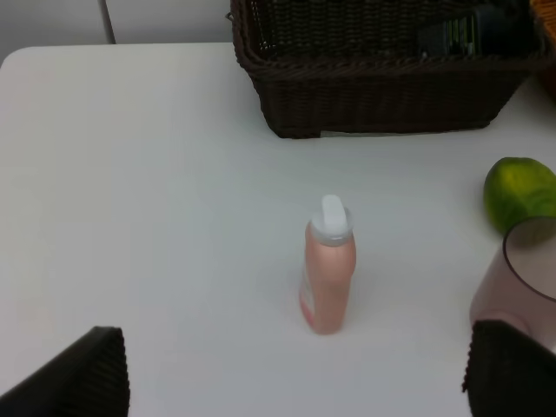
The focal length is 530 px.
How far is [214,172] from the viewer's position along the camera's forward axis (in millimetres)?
506

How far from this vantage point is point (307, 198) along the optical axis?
0.49 m

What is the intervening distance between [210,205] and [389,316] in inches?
7.31

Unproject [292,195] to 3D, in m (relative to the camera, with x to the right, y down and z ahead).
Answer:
(0.009, -0.016, 0.491)

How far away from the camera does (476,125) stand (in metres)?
0.54

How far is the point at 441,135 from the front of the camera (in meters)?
0.55

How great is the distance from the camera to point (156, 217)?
469mm

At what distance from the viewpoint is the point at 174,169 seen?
0.51 meters

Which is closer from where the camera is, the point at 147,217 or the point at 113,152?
the point at 147,217

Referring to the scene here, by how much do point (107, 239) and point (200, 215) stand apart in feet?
0.27

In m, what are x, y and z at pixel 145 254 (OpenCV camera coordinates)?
(-0.115, 0.035, 0.444)

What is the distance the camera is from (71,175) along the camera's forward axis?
0.50m

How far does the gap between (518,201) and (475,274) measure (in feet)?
0.23

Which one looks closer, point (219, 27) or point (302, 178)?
point (302, 178)

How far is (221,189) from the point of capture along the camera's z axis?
493mm

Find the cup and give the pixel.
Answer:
(520, 279)

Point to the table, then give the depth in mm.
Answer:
(173, 217), 470 mm

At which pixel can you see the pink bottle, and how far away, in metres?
(330, 275), 0.343 metres

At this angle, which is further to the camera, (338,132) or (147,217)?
(338,132)

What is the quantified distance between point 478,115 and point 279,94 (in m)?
0.20
